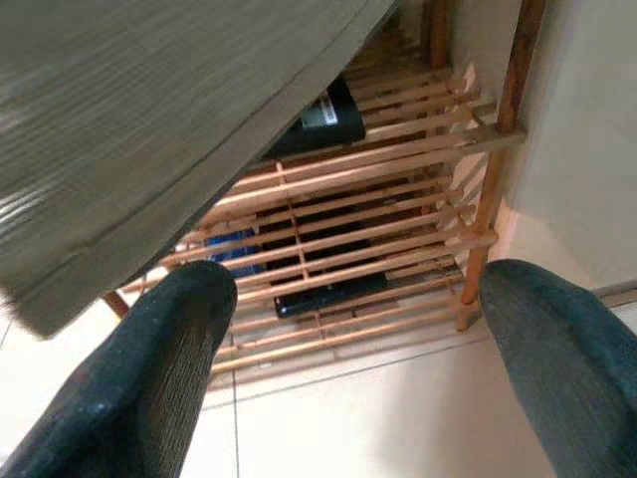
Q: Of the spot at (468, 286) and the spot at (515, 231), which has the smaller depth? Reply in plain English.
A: Of the spot at (468, 286) and the spot at (515, 231), the one in front from the camera's view is the spot at (515, 231).
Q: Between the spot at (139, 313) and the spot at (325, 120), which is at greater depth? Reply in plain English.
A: Seen from the camera, of the spot at (139, 313) and the spot at (325, 120) the further one is the spot at (325, 120).
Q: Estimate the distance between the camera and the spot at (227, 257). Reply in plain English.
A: Relative to the camera, the spot at (227, 257) sits at a depth of 706 millimeters.
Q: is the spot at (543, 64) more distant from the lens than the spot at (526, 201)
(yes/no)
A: no
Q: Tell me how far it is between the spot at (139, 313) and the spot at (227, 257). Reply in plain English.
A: A string stretched from the spot at (139, 313) to the spot at (227, 257) would measure 648 millimeters.
